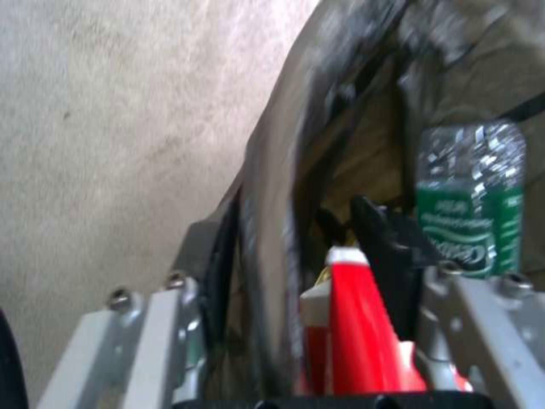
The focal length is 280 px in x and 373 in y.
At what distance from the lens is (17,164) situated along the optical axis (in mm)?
265

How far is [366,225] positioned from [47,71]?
33.5cm

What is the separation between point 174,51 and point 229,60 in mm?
70

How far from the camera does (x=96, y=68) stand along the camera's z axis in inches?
11.88

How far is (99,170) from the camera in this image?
0.292m

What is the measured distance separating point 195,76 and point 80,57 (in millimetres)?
121

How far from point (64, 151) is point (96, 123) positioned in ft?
0.121

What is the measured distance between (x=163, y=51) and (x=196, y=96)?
0.175 feet

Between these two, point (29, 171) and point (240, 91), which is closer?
point (29, 171)

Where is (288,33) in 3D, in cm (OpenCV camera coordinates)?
(2.3, -19.1, 41.5)

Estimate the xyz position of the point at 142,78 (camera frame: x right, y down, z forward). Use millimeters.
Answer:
(-149, -109, 320)

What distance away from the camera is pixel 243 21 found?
1.266 ft

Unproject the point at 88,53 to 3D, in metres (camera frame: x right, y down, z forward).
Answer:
(-0.199, -0.123, 0.300)

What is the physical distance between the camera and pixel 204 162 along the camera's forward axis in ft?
1.111

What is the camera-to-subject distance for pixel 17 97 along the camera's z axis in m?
0.271

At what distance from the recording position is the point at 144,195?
30.9 cm

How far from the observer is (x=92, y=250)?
28.9 centimetres

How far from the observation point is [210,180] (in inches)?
13.52

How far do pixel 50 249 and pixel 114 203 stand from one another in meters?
0.065
